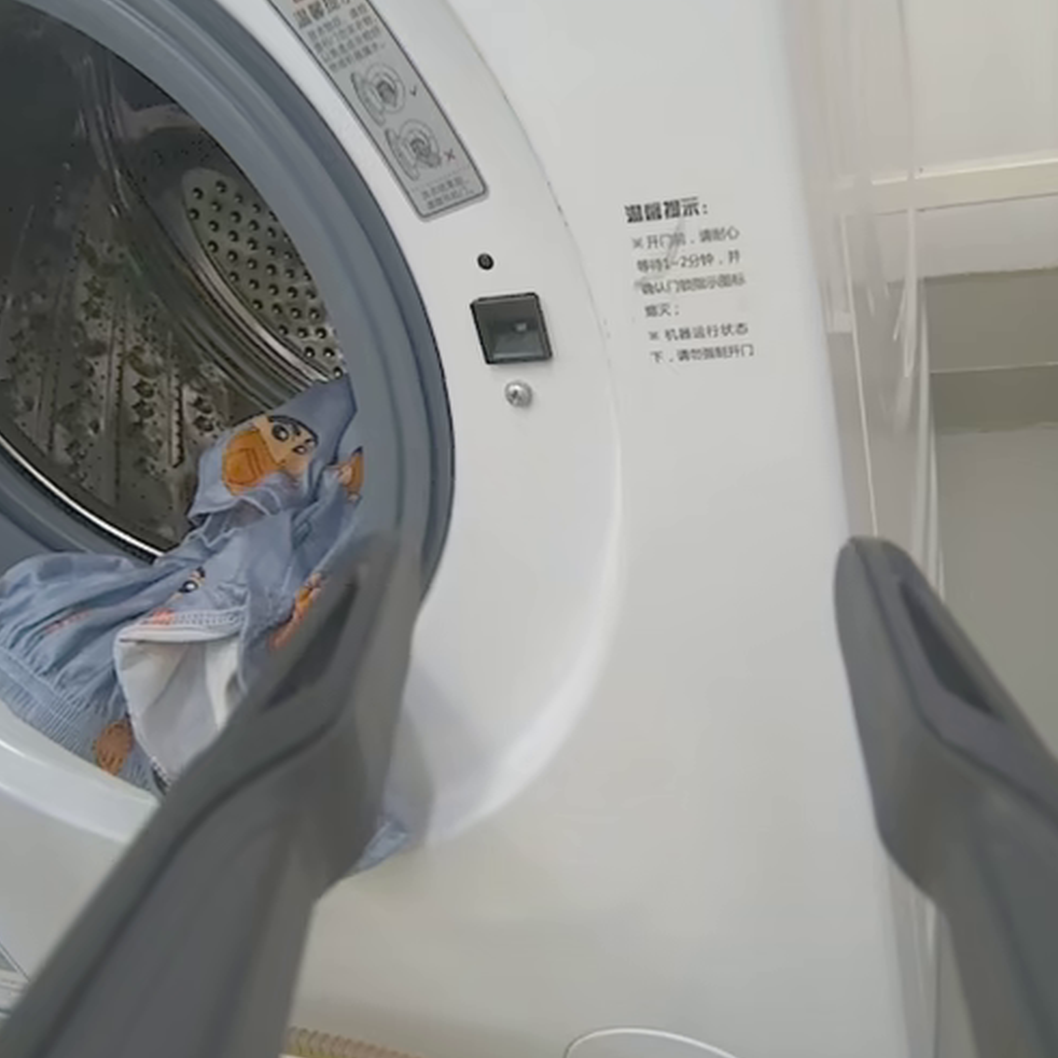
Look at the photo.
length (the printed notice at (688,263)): 1.8in.
